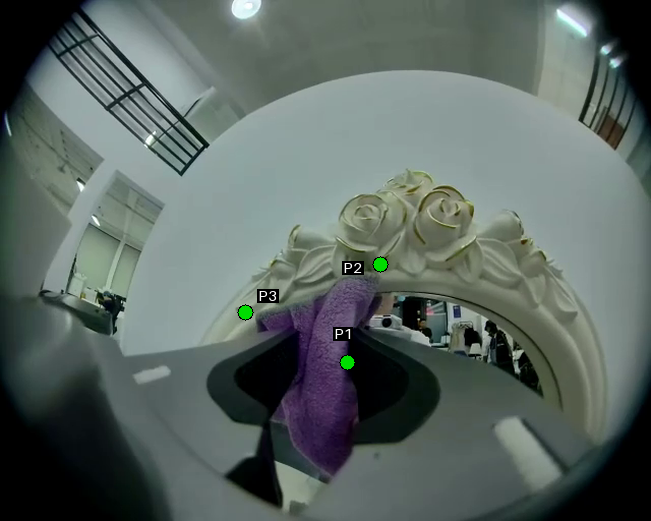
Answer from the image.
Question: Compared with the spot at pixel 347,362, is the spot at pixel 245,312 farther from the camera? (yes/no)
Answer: yes

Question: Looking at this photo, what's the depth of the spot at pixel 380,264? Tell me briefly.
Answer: Depth: 10.6 cm.

